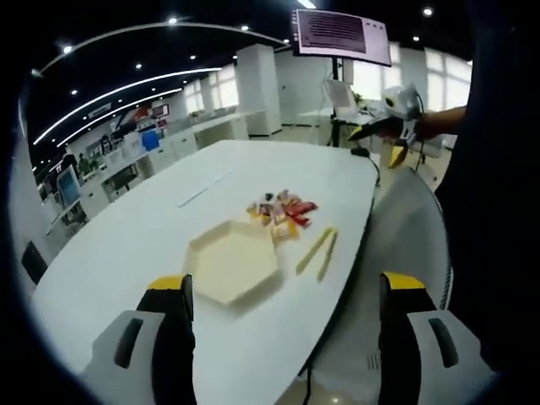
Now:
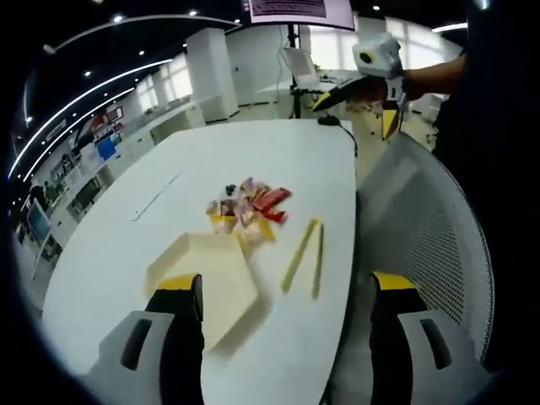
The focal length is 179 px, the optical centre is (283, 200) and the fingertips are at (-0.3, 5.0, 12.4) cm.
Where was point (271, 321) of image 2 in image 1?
[281, 293]
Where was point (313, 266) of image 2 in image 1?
[322, 259]
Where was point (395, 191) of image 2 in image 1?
[396, 219]
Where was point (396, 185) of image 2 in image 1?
[397, 214]
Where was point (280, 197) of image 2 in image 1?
[308, 207]
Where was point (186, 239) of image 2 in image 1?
[228, 225]
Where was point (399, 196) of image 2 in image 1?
[399, 224]
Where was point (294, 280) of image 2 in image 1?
[306, 267]
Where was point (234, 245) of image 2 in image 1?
[267, 235]
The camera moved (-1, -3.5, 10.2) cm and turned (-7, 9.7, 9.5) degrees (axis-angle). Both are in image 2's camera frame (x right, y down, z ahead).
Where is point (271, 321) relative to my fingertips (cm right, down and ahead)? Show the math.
Same point in image 1: (281, 293)
Lens distortion: too large to triangulate
Depth by eye ~ 20.6 cm
Right of the camera ~ -1.7 cm
Down from the camera ~ 17.0 cm
From the fingertips = (right, down, depth) - fingertips = (-1.7, 17.0, 20.6) - (-0.3, 5.0, 12.4) = (-1.4, 12.0, 8.2) cm
If I closed now, would that point be between the fingertips? no
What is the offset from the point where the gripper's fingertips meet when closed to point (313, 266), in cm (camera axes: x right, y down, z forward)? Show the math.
Same point in image 1: (322, 259)
Lens distortion: small
With the camera's turn undone = (322, 259) rotated by (7, -9.7, -9.5) degrees = (297, 230)
Disparity in y = 230 - 266 = -36 px
Pixels from centre = 230 - 200 = 30 px
Depth = (focal length * move down - pixels from centre * move ahead) / disparity = (179 * (-3.5) - 30 * 10.2) / (-36) = (-626.5 - 306) / (-36) = -932.5 / (-36) = 25.9 cm
Right of the camera ~ 4.6 cm
Down from the camera ~ 10.2 cm
From the fingertips = (right, down, depth) - fingertips = (4.6, 10.2, 25.9) - (-0.3, 5.0, 12.4) = (4.9, 5.2, 13.5) cm
If I closed now, would that point be between the fingertips? no
